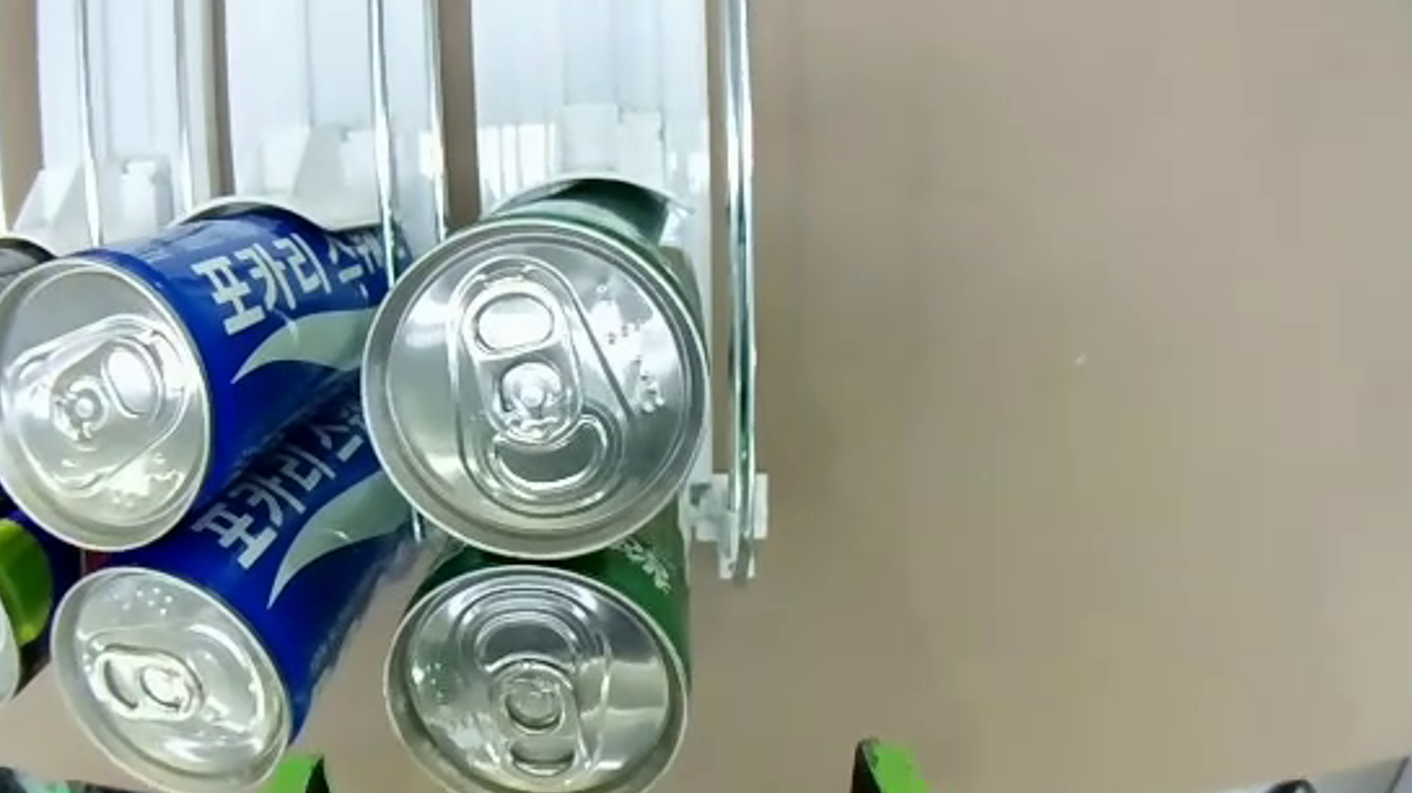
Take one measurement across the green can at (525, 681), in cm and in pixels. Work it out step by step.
True size ~ 5.1 cm
Opposite edges: (390, 705), (689, 653)
Size in pixels = sqrt((689 - 390)**2 + (705 - 653)**2) = 303 px
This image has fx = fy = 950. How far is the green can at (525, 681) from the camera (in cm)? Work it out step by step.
Depth = focal length * true size / size in pixels = 950 * 5.1 / 303 = 16.0 cm
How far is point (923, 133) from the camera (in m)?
0.247
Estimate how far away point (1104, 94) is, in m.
0.237
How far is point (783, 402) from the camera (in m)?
0.277
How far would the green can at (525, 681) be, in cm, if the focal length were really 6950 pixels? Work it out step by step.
Depth = focal length * true size / size in pixels = 6950 * 5.1 / 303 = 117.0 cm
